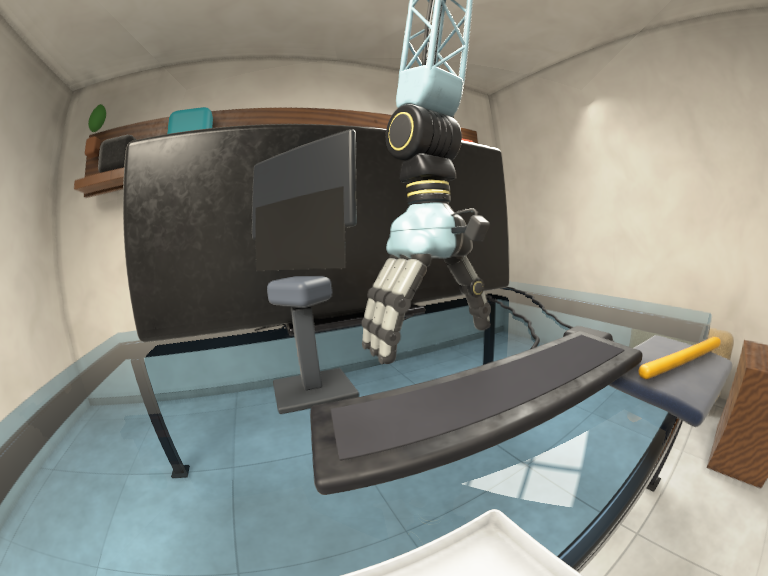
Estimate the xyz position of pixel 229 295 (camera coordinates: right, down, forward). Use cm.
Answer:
(-43.3, 2.1, 74.2)

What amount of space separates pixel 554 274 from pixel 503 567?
2492 mm

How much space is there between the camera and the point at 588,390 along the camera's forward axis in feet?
1.004

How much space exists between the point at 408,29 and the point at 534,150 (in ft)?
7.873

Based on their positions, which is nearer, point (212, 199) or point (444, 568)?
point (444, 568)

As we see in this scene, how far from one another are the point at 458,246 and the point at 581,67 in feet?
8.163

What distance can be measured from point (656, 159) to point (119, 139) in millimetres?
3347

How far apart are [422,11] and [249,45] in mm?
1200

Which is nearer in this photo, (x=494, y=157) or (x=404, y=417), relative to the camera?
(x=404, y=417)

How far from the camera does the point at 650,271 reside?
1.396 metres

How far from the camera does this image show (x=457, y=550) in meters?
0.160

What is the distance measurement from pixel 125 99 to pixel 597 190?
11.665 ft

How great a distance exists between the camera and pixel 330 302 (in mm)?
868

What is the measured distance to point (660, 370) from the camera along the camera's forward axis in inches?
11.55

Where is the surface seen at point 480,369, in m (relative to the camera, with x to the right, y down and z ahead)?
(0.148, 0.125, 0.421)

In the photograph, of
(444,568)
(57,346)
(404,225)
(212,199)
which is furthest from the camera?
(57,346)

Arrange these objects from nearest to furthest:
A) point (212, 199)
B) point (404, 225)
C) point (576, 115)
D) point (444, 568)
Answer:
1. point (444, 568)
2. point (404, 225)
3. point (212, 199)
4. point (576, 115)

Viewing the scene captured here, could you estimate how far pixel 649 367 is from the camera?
29.8 centimetres

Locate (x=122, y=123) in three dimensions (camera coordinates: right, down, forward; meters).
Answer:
(-1.850, -1.164, 1.240)

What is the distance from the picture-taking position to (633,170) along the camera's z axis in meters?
1.379

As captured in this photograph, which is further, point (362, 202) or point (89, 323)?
point (89, 323)

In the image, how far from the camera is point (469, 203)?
3.413 feet

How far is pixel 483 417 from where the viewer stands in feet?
0.977
